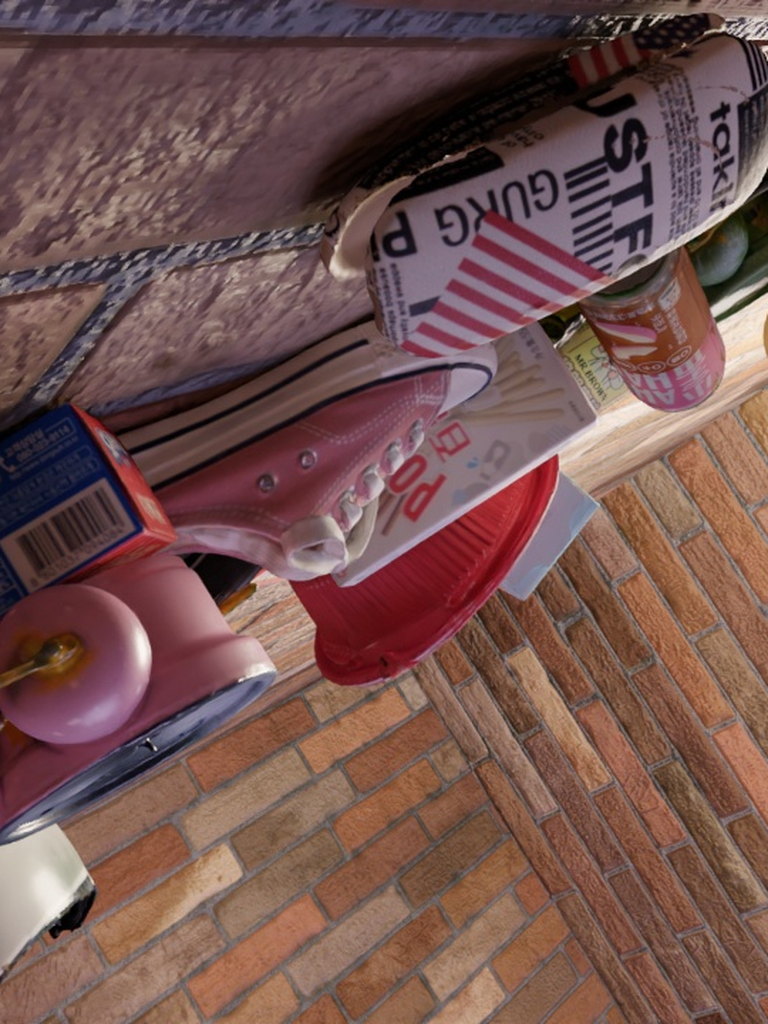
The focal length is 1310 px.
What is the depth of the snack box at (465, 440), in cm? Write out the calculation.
Edges: (334, 581), (591, 402)
Real span ≈ 15.8 cm
Apparent span = √((591 - 334)² + (581 - 402)²) = 313 px
Distance from the camera = focal length · real span / apparent span = 1310 · 15.8 / 313 = 66.1 cm
